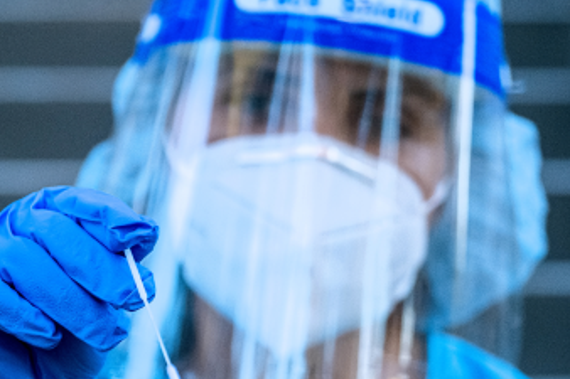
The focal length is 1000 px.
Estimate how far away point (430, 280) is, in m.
0.639
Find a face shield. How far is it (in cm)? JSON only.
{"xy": [309, 181], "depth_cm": 56.2}
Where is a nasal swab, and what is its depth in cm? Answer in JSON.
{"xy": [154, 324], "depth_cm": 43.7}
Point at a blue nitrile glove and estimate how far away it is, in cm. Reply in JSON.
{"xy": [32, 305], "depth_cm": 44.1}
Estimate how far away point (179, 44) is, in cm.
58.1
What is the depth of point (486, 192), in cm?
64.2
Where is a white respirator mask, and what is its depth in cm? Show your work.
Position in the image: (302, 238)
Edge pixels: (184, 231), (424, 245)
Size in the image = sqrt((424 - 184)^2 + (245 - 231)^2) = 240 px
Physical size: about 13.5 cm
Distance from the camera = focal length * physical size / size in the image = 1000 * 13.5 / 240 = 56.2 cm
